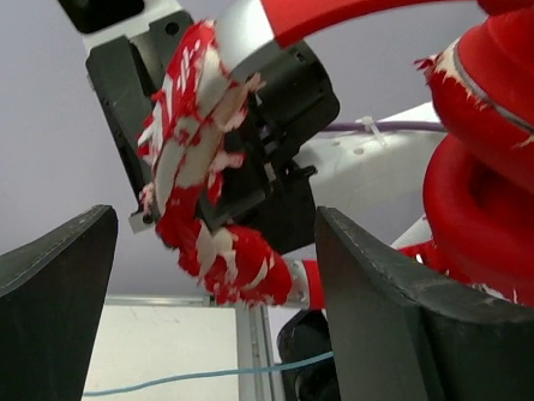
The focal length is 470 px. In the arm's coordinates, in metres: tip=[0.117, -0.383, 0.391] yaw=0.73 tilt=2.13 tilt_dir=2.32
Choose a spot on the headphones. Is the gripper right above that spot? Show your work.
Headphones: pixel (525, 142)
Going straight down, the gripper lands at: (212, 217)
Offset right in the image ~ 0.086 m
Offset up in the image ~ -0.010 m, ignoring height (the point only appears above the landing spot because of the viewpoint)
Image right, in the arm's axes = (cos(yaw), sin(yaw)) = (cos(0.73), sin(0.73)) = (0.745, 0.667)
Image up, in the arm's axes = (-sin(yaw), cos(yaw)) = (-0.667, 0.745)
Move = offset right * image right + offset up * image up = 0.086 * (0.745, 0.667) + (-0.010) * (-0.667, 0.745) = (0.071, 0.050) m
Target = tip + move = (0.117, -0.383) + (0.071, 0.050) = (0.188, -0.333) m
Distance to move = sqrt(0.071**2 + 0.050**2) = 0.087 m
Lined up (within 0.02 m)? 0.087 >= 0.02, so no
